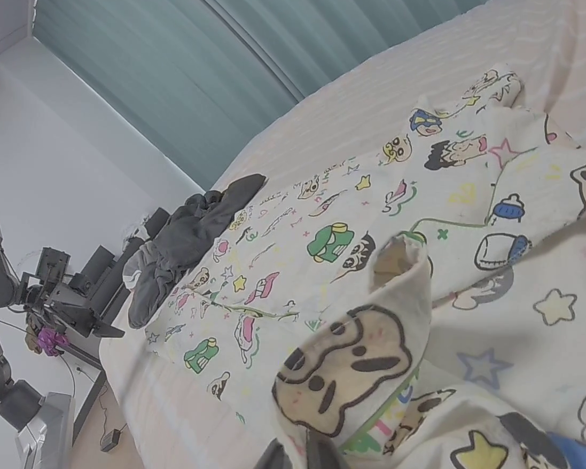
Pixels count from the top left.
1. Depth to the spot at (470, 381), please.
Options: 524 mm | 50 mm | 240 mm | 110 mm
110 mm
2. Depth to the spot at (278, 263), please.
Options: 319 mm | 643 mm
319 mm
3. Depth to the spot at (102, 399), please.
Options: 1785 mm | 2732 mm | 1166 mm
1785 mm
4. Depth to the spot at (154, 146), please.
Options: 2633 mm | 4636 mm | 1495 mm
2633 mm
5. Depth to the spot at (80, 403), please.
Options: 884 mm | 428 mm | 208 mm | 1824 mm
1824 mm
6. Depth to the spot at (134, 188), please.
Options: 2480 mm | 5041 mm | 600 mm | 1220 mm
2480 mm
